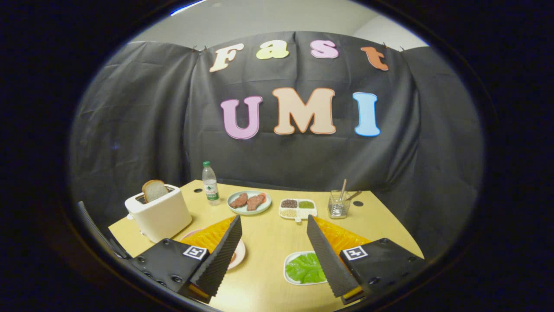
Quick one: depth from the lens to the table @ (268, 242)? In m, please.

0.380 m, roughly.

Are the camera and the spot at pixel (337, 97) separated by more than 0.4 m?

Yes

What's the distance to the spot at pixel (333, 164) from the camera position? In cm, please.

82.9 cm, roughly.

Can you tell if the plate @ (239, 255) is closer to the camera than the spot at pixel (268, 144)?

Yes

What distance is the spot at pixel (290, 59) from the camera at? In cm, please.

Roughly 71.1 cm from the viewpoint.

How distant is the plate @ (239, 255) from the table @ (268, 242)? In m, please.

I get 0.111 m.

